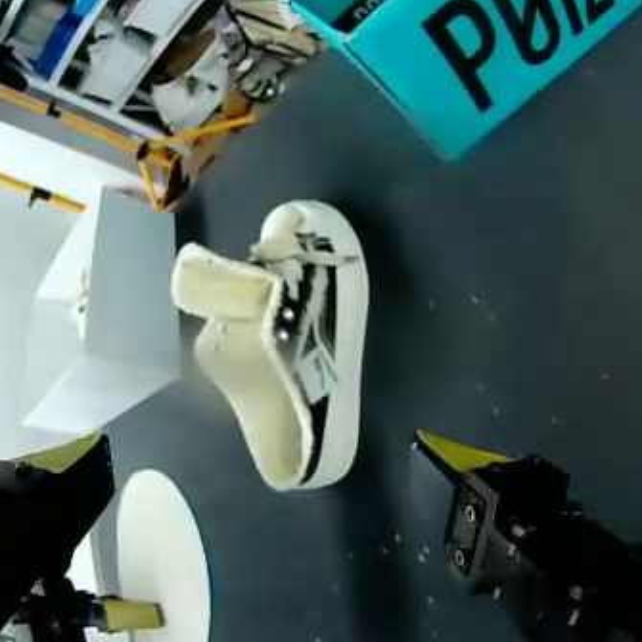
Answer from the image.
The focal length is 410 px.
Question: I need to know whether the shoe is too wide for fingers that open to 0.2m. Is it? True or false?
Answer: false

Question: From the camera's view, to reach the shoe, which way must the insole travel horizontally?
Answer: right

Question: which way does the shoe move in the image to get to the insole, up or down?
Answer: down

